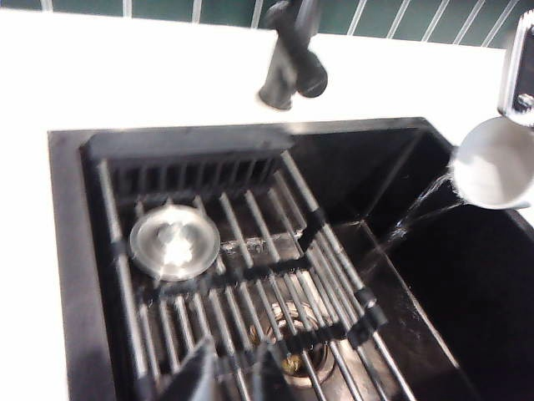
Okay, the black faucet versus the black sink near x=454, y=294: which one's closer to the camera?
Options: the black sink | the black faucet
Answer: the black faucet
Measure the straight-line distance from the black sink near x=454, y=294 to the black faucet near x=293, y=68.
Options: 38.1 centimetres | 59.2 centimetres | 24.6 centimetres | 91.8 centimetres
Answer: 38.1 centimetres
